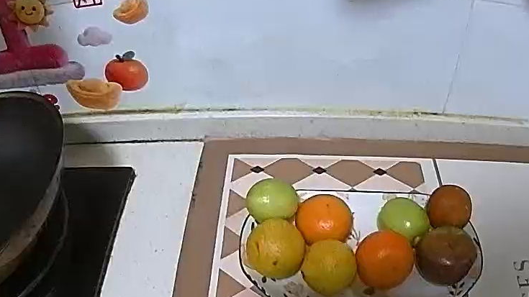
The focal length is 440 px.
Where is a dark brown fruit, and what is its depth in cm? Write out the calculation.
Pixel: (444, 253)
Endpoints: (423, 277), (466, 234)
Apparent size = sqrt((466 - 423)^2 + (277 - 234)^2) = 61 px
True size: about 6.4 cm
Distance from the camera = focal length * true size / apparent size = 440 * 6.4 / 61 = 46.2 cm
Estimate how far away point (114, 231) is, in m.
0.523
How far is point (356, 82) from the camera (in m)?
0.567
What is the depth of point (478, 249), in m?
0.472
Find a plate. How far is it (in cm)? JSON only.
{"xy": [288, 292], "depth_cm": 46.2}
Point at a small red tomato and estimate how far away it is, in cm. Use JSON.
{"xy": [124, 71], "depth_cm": 54.9}
